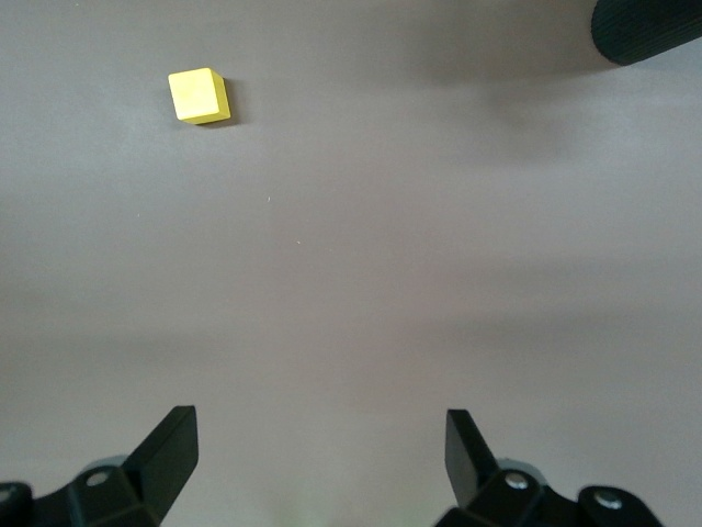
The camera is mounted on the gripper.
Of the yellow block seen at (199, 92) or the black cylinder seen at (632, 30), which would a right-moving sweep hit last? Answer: the black cylinder
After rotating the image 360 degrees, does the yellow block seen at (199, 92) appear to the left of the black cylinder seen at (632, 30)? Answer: yes
